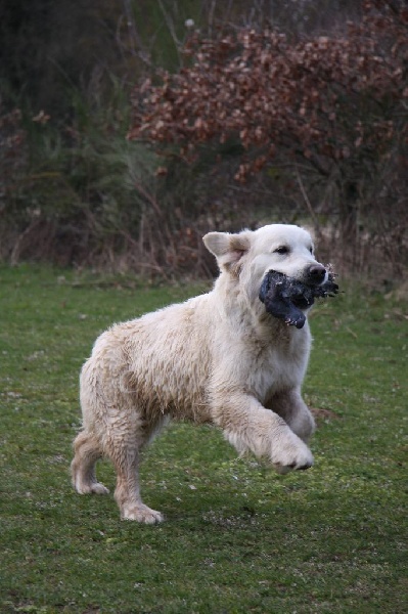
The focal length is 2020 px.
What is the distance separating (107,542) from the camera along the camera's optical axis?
12.1m

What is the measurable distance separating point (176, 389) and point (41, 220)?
31.9 m

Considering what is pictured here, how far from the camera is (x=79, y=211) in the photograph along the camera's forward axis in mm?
44062

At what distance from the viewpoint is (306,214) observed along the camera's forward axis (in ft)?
117

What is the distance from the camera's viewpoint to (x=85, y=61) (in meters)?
52.2

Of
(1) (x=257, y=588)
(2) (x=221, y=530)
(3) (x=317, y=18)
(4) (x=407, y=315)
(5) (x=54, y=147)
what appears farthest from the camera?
(5) (x=54, y=147)

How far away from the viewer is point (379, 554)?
476 inches

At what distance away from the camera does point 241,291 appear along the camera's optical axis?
12.7m

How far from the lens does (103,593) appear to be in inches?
412

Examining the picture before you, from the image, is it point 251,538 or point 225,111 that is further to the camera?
point 225,111

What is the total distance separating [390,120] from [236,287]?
806 inches

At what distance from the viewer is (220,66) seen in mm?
35656

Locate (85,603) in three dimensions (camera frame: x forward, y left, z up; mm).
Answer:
(10211, 600, -1497)

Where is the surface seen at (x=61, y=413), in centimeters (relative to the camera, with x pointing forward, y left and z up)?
(1928, 136, -102)

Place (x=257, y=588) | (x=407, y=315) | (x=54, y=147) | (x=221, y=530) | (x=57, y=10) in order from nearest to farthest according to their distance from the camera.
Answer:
(x=257, y=588) → (x=221, y=530) → (x=407, y=315) → (x=54, y=147) → (x=57, y=10)

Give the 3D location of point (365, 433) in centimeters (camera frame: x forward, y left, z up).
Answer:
(1861, -149, -116)

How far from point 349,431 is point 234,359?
6294 mm

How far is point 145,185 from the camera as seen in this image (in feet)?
132

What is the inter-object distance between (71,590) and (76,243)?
33578 millimetres

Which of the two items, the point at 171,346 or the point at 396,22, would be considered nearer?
the point at 171,346

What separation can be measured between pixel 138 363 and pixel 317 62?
19390 mm

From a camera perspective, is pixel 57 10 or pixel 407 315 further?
pixel 57 10

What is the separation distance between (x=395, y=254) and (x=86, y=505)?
1952 centimetres
